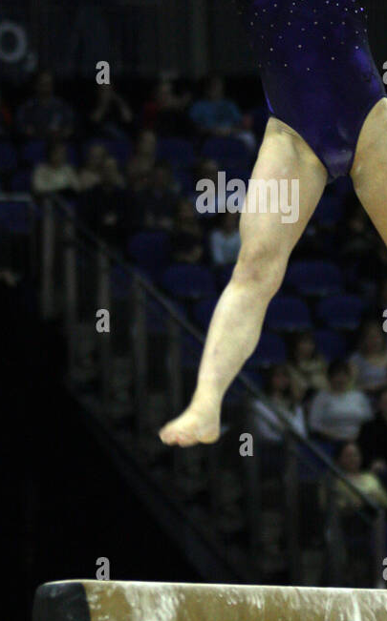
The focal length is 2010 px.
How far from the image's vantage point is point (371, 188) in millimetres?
4811

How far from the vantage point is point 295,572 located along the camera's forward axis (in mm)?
9201

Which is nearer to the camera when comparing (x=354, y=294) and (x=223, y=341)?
(x=223, y=341)

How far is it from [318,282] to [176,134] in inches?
70.7

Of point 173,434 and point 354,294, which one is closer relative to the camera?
point 173,434

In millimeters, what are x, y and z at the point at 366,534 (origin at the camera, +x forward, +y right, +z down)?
(9092, 781, 1013)

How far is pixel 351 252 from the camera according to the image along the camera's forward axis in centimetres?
1196

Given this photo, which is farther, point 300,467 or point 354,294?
point 354,294

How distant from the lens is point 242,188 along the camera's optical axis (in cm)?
1054

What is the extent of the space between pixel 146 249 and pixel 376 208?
6471 mm

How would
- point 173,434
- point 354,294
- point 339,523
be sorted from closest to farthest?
point 173,434 < point 339,523 < point 354,294

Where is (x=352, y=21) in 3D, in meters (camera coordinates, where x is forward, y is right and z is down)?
(4.71, 0.37, -0.68)

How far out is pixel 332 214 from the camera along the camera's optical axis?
12515 millimetres

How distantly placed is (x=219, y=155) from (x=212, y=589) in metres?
8.52

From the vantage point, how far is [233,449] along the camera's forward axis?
965cm

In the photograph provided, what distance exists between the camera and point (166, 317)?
381 inches

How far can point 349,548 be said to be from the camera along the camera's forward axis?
360 inches

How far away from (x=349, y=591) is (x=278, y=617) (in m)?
0.17

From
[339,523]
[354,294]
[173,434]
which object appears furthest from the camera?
[354,294]

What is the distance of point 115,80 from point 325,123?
9.35 m

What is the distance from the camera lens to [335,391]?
10.0 meters

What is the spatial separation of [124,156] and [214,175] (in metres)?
1.16

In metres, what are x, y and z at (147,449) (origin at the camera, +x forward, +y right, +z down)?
(10.10, -0.23, 0.70)
